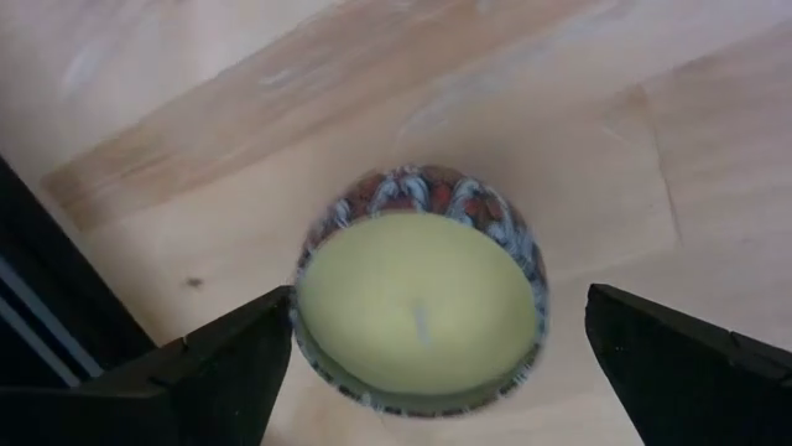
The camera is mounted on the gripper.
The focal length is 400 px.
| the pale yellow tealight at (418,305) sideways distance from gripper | left 0.005 m |
